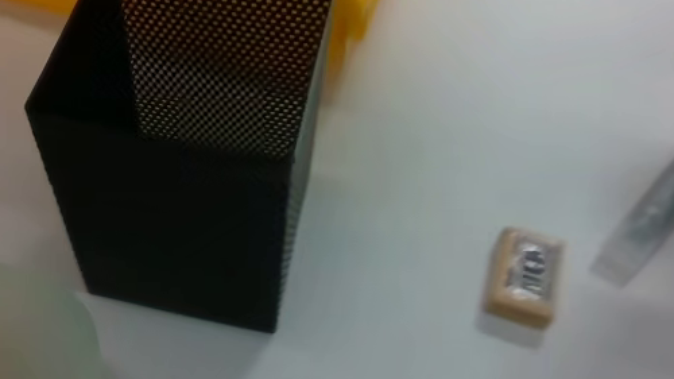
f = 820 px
The longest visible dimension of the eraser at (526, 260) is 3.5 cm.
